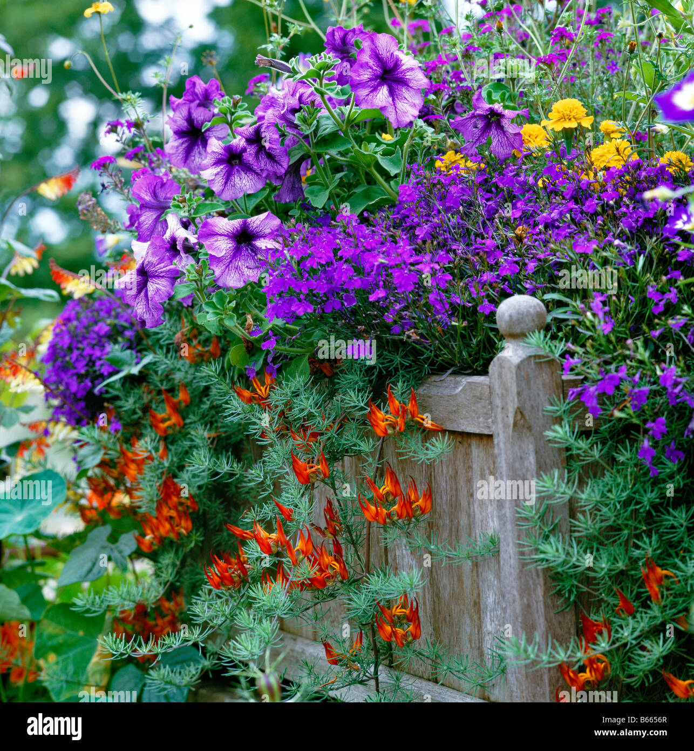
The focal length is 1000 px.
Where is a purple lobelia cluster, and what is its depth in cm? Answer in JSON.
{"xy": [84, 356], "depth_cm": 111.9}
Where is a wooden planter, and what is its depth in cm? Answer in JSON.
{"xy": [460, 514], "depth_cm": 83.1}
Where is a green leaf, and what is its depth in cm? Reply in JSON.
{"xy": [67, 647], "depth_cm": 105.8}
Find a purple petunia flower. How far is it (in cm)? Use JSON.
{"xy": [388, 80], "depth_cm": 86.3}
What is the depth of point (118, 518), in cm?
112.8
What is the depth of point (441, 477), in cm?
84.4
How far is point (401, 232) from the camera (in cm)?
85.7
